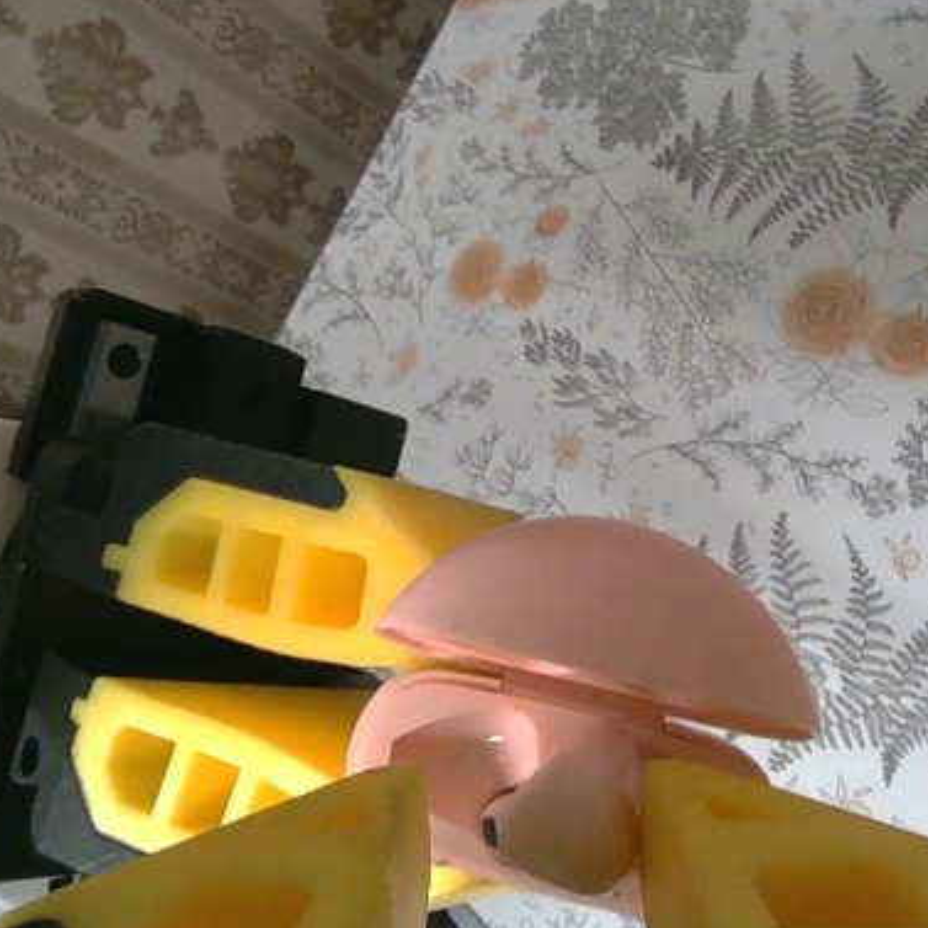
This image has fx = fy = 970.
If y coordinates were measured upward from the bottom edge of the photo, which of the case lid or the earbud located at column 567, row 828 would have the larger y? the case lid
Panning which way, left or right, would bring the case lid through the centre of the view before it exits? right
